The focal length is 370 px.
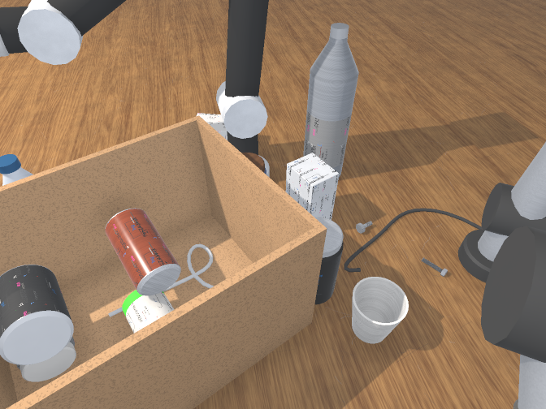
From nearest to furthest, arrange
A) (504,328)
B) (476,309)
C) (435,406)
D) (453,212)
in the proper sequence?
(504,328) < (435,406) < (476,309) < (453,212)

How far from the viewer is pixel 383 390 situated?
1.656ft

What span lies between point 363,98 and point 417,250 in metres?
0.553

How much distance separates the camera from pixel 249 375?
0.517 m

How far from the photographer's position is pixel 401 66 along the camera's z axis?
4.014ft

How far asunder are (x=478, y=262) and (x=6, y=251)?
72.1 centimetres

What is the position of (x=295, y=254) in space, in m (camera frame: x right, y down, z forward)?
(0.024, 0.055, 0.409)

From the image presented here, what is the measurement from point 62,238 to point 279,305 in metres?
0.348

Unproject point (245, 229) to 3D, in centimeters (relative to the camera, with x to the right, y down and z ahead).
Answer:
(-4.5, 4.1, 60.8)

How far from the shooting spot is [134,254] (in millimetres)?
509

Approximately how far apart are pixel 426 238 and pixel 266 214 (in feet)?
1.157

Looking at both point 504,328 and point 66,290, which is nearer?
point 504,328

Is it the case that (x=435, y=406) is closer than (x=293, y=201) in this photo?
No

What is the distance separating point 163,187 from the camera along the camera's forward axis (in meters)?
0.618

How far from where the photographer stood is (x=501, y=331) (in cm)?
22.0

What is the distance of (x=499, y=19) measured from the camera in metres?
1.542

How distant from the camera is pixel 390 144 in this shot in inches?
35.90
